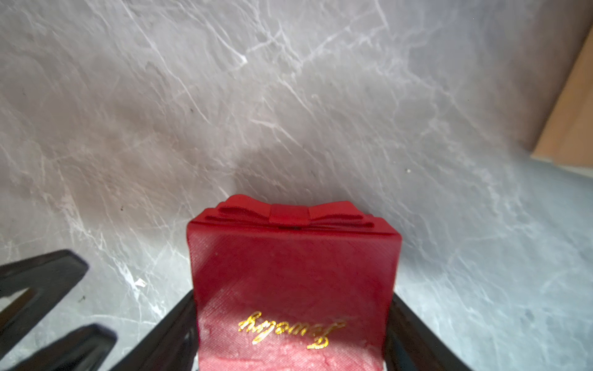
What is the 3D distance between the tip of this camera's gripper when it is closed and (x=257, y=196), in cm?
5.3

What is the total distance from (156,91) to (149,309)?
0.138 m

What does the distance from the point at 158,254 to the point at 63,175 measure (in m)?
0.080

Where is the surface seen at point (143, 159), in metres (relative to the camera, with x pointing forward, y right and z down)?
(0.127, -0.089, -0.012)

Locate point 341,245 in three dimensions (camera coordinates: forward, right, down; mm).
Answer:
(77, 19, 22)

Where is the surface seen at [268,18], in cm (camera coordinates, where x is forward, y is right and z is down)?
(10.3, -1.0, -7.5)

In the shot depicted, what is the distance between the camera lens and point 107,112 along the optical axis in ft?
0.410

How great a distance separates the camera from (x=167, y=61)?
114mm

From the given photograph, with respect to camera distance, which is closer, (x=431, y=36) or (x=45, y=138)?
(x=431, y=36)

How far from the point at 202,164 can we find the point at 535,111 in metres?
0.166

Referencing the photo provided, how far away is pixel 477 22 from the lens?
0.091 m

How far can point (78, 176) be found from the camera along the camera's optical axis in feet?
0.447

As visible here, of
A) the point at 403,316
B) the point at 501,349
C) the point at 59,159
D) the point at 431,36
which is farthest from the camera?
the point at 59,159

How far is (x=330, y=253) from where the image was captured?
0.254ft

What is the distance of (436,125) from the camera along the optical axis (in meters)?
0.101

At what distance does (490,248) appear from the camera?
107 mm

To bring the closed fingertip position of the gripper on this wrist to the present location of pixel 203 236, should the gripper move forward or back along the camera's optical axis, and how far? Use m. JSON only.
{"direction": "back", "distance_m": 0.018}

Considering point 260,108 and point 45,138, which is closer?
point 260,108

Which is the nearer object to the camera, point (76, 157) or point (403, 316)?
point (403, 316)

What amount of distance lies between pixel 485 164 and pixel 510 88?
0.107 ft

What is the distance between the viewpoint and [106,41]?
117 mm

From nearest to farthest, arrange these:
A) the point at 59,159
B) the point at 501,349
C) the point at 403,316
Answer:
the point at 403,316 < the point at 501,349 < the point at 59,159

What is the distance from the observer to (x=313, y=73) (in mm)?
105

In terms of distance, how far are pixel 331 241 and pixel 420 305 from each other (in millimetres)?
85

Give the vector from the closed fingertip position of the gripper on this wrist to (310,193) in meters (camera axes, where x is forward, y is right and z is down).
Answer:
(0.020, 0.011, -0.044)

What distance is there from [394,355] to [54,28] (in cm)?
23.1

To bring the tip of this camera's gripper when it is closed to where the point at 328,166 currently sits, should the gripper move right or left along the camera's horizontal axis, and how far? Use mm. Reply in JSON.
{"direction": "right", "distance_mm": 20}
